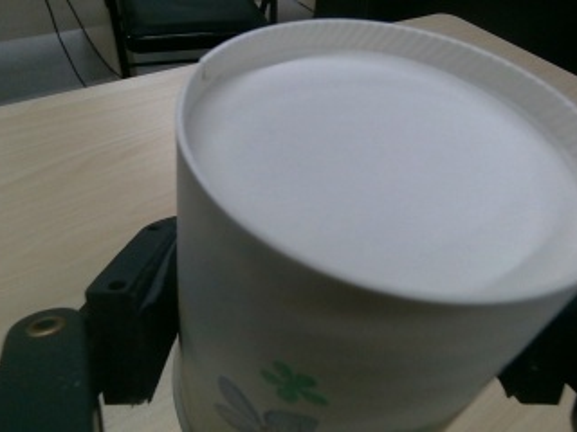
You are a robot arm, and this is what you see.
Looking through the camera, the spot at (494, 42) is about 0.54 metres away.
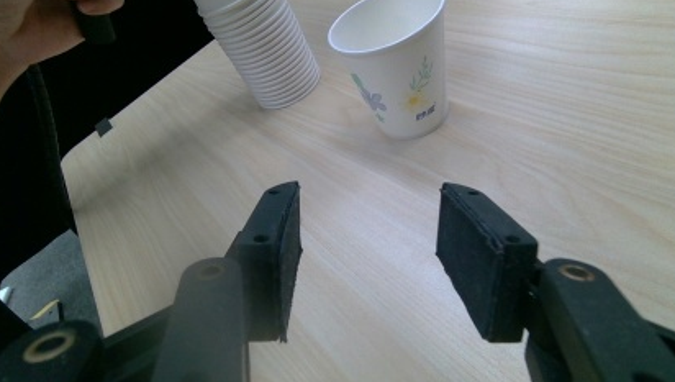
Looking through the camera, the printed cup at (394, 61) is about 0.20 metres away.
